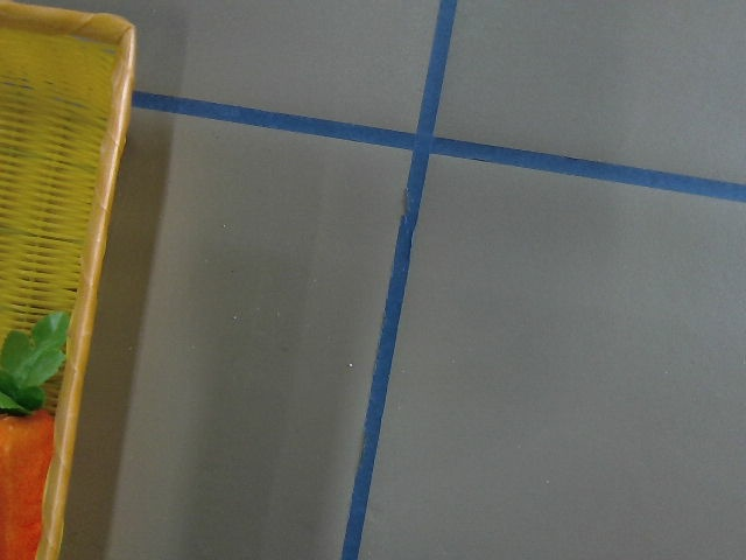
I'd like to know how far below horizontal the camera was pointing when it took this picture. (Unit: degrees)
86 deg.
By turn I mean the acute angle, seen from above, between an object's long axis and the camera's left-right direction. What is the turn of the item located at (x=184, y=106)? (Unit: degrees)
9 deg.
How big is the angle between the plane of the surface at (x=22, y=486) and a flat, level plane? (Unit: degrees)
16 deg.
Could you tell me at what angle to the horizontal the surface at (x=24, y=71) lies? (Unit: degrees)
65 deg.
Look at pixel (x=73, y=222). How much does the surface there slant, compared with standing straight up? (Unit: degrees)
84 deg.
